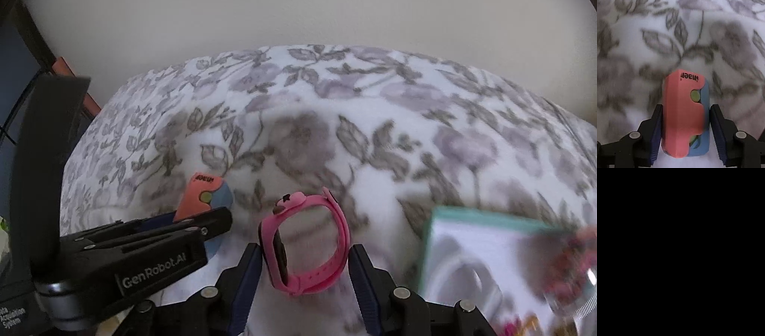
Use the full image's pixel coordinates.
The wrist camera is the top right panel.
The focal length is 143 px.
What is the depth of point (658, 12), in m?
0.165
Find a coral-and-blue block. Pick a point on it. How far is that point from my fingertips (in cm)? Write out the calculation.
Where the fingertips would meet: at (685, 109), depth ≈ 13.1 cm
Coral-and-blue block: at (685, 117), depth ≈ 10.3 cm
Ahead = object depth − fingertip depth = 10.3 − 13.1 = -2.8 cm
Right of the fingertips ≈ 0.0 cm
Down from the fingertips ≈ -0.1 cm
Straight-line distance = √(ahead² + right² + down²) = √((-2.8)² + 0.0² + (-0.1)²) = 2.8 cm
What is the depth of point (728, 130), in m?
0.085
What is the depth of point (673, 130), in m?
0.099
